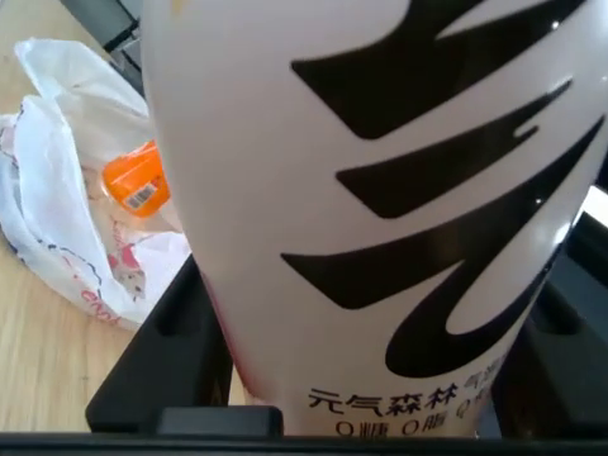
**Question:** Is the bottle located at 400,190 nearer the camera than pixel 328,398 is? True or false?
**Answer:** True

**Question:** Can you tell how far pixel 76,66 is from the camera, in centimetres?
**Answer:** Close to 44.9 cm.

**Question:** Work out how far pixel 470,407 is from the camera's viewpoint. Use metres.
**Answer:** Around 0.081 m.

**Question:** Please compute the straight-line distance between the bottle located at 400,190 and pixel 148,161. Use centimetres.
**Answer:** About 42.8 cm apart.

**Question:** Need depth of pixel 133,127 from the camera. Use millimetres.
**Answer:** Roughly 495 mm from the viewpoint.

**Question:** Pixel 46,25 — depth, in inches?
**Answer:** The camera is 25.5 in from pixel 46,25.

